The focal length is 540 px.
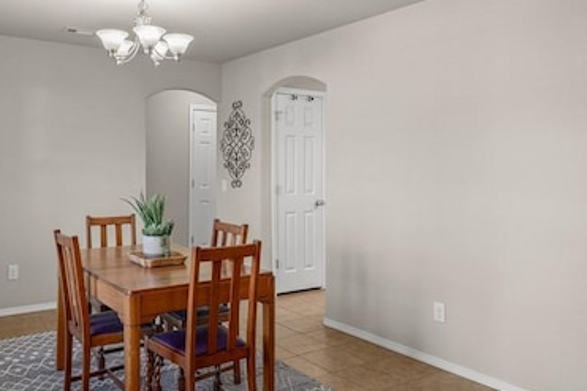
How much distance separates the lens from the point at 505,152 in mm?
3392

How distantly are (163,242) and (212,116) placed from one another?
4.39 metres

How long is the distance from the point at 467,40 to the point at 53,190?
354cm

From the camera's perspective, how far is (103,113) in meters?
4.98

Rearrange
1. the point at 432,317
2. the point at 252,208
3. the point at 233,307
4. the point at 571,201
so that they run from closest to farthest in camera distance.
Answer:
the point at 233,307 → the point at 571,201 → the point at 432,317 → the point at 252,208

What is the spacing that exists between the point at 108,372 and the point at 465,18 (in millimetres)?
3005

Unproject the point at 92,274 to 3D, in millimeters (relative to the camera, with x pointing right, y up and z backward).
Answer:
(-1062, -418, -2750)

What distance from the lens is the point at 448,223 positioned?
146 inches

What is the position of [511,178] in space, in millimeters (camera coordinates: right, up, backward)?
(1242, 96, -3366)

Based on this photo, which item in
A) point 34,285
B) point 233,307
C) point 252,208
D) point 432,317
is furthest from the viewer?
point 252,208

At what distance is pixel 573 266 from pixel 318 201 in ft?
10.1

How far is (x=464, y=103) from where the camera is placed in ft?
11.8

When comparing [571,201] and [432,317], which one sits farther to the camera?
[432,317]

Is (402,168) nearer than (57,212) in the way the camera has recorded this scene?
Yes

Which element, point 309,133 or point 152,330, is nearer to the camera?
point 152,330

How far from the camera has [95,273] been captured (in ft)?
8.97

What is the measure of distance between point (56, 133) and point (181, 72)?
1.47 m

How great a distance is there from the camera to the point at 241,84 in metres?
5.60

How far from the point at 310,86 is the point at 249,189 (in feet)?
4.14

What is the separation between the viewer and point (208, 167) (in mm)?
7132

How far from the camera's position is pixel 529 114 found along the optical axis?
3.28 metres

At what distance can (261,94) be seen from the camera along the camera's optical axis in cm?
532

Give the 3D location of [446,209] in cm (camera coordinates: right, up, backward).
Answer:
(98, -10, -371)
